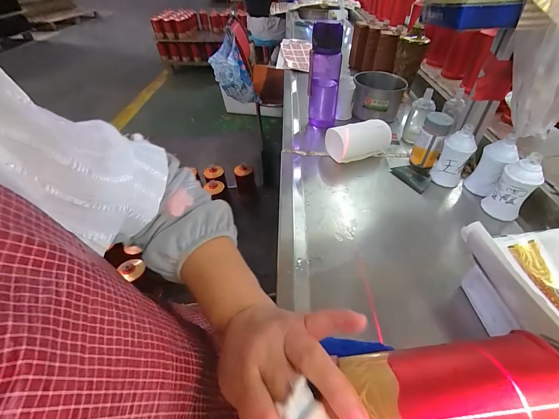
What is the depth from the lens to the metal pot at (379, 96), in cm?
72.9
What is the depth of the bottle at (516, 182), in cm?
45.3
